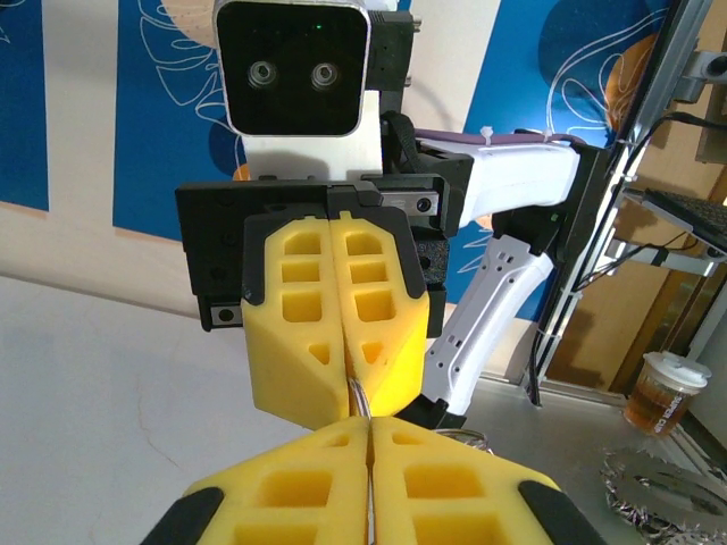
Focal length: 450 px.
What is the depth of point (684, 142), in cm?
86.4
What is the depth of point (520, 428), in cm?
70.7
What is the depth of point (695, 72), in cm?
61.8
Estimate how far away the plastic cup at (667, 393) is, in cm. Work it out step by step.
Real size ~ 14.2 cm
Endpoints: (653, 434), (680, 357)
Apparent size = sqrt((680 - 653)**2 + (434 - 357)**2) = 82 px
Depth = focal length * real size / apparent size = 450 * 14.2 / 82 = 77.9 cm
